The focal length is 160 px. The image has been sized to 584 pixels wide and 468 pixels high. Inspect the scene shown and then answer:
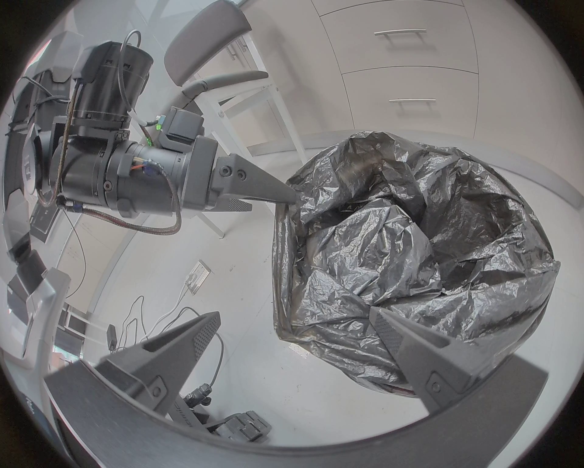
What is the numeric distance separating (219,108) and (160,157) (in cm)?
23.1

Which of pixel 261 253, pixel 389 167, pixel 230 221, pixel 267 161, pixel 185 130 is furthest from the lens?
pixel 267 161

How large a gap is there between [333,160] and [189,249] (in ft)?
2.651

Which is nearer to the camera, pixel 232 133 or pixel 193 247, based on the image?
pixel 232 133

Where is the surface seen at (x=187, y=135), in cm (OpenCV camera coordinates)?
(-8.7, -8.2, 10.3)

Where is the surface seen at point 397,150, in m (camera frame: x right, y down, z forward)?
(0.100, -0.079, 0.122)

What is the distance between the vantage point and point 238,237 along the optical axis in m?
0.597

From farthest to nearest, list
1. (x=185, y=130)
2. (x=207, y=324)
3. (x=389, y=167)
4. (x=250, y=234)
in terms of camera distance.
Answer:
(x=250, y=234) → (x=389, y=167) → (x=185, y=130) → (x=207, y=324)

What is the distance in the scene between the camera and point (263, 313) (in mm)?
372

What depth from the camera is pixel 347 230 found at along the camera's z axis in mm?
120

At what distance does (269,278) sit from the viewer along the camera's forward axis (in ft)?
1.417

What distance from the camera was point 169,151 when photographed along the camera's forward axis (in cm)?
9.1

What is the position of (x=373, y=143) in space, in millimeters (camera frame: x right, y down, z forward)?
(83, -91, 134)

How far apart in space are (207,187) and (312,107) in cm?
69.8

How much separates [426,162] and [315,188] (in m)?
0.119

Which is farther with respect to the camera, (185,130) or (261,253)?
(261,253)

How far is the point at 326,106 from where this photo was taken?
521 mm

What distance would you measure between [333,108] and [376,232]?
653 millimetres

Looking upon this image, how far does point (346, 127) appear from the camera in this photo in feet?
1.833

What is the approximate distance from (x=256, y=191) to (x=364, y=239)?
0.087 m

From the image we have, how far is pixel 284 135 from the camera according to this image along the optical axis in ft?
2.491

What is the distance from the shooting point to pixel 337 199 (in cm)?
14.1

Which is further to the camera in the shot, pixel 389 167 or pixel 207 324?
pixel 389 167
